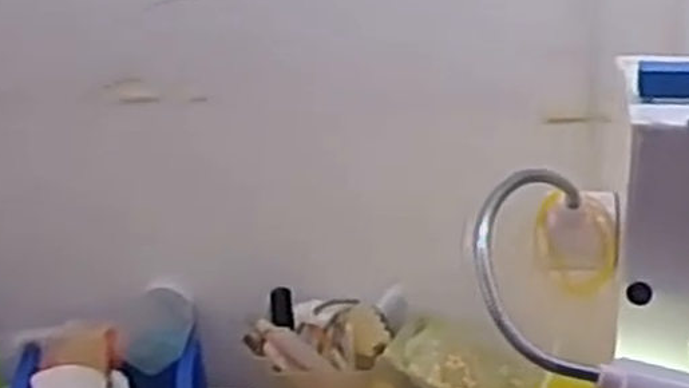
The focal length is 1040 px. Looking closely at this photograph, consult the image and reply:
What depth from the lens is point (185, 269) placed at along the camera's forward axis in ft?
2.771

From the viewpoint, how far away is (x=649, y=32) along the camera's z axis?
703 millimetres

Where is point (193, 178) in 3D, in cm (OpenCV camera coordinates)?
(-11.0, -1.0, 81.4)

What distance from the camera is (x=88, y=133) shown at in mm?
748

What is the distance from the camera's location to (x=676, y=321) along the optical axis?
1.477 feet

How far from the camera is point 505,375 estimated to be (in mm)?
741

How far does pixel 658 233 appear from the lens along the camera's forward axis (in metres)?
0.437

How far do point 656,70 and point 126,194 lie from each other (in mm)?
459

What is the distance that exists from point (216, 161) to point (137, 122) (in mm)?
73

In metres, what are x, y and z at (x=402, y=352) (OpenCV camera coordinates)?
(0.040, 0.111, 0.722)

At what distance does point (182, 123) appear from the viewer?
2.571 feet

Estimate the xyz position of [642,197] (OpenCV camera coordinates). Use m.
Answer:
(0.127, 0.001, 0.431)

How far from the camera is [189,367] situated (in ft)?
2.592

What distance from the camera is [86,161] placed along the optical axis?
75.6 cm
